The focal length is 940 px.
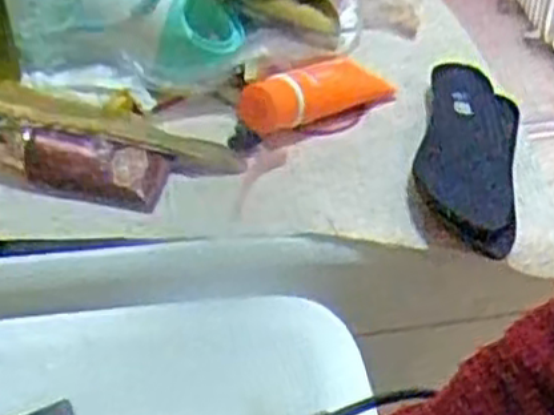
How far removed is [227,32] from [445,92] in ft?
0.603

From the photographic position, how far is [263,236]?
24.62 inches

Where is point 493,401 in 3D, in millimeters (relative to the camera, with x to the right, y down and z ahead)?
(84, 75, 358)

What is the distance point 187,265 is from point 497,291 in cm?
22.4

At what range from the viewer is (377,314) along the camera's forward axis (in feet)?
2.182

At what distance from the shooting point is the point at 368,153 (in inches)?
27.90

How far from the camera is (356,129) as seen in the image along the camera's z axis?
2.426 ft

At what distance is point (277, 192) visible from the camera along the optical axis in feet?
2.171

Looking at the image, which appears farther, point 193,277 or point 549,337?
point 193,277

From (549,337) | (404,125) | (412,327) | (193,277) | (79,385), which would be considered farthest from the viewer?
(404,125)

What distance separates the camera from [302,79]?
27.99 inches

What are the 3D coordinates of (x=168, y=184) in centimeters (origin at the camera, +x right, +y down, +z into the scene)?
(-7.4, -1.6, 65.0)

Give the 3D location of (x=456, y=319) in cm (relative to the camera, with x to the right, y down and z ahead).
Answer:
(13.1, 8.2, 68.0)

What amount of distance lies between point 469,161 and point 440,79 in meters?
0.104

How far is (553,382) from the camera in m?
0.346

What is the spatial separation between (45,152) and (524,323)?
0.366 metres

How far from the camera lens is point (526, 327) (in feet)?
1.243

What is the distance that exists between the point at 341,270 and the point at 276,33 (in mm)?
210

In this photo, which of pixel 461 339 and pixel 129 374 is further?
pixel 461 339

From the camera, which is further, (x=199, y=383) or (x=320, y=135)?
(x=320, y=135)

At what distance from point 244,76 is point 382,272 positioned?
0.191 metres

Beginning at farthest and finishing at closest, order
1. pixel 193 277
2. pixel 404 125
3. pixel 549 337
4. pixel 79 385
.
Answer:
pixel 404 125, pixel 193 277, pixel 79 385, pixel 549 337

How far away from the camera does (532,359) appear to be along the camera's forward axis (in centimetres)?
35.9
